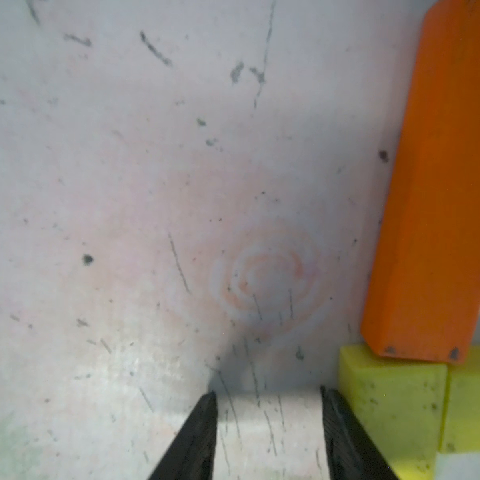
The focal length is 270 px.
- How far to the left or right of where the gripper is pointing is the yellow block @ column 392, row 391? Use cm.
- Right 3.9 centimeters
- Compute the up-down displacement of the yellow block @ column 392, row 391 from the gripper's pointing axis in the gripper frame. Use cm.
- Up 1.4 centimeters
